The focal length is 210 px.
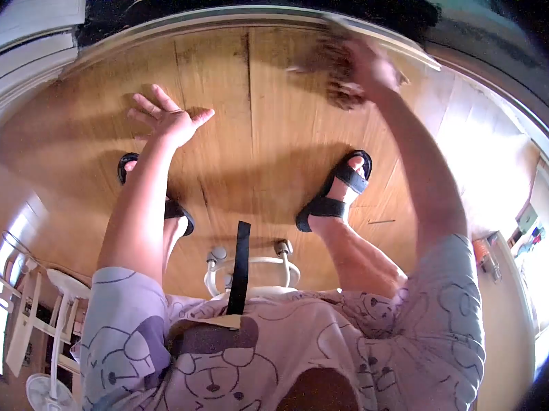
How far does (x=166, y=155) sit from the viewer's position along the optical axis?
0.28 meters

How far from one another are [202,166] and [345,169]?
0.33 m

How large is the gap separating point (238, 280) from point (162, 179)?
0.24 m

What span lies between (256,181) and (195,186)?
147mm

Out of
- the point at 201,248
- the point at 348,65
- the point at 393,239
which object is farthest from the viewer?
the point at 393,239

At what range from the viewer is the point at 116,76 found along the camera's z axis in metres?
0.26

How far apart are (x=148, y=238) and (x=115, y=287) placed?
8.2cm

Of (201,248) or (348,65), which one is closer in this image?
(348,65)

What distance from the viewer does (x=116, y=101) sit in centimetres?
29.6

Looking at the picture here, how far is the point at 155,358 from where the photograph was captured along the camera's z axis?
0.434 feet

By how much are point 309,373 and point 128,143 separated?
0.49 metres

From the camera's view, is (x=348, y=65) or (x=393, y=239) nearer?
(x=348, y=65)

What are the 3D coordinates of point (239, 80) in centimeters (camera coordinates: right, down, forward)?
(-5.7, -22.4, 32.5)

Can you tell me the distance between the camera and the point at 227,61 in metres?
0.30

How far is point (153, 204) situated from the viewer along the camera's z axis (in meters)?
0.25

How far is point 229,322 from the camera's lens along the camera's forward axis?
235 mm

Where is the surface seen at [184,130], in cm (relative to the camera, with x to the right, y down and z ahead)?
(-15.1, -13.2, 32.4)

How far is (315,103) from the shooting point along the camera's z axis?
37.7 centimetres

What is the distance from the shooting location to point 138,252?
0.21m

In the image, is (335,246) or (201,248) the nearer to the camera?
(335,246)

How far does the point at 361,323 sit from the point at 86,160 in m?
0.64

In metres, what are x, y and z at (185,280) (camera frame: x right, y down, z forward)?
(-0.424, 0.362, 0.913)

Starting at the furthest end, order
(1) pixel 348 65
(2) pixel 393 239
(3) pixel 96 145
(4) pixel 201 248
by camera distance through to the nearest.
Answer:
(2) pixel 393 239 > (4) pixel 201 248 > (3) pixel 96 145 > (1) pixel 348 65
